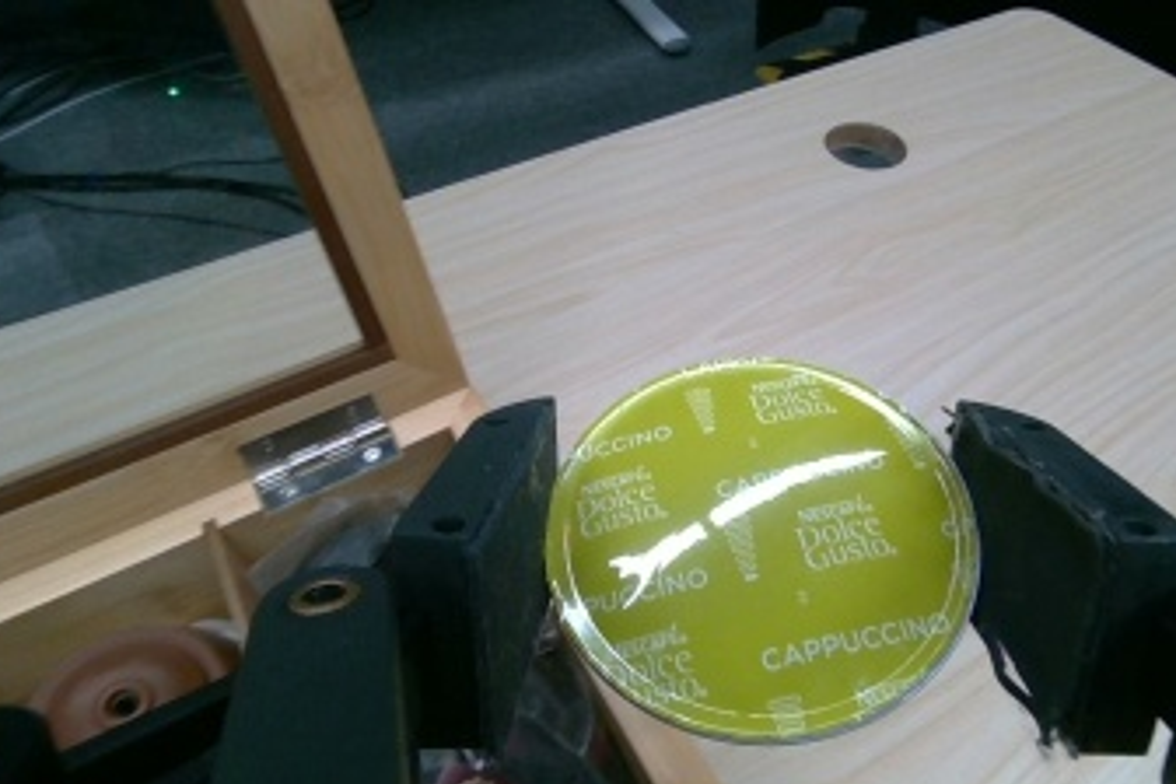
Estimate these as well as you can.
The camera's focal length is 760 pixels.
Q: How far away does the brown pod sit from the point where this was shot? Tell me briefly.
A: Depth: 0.165 m.
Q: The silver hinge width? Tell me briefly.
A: Around 0.019 m across.
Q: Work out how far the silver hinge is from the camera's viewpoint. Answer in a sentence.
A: I'd estimate 0.220 m.
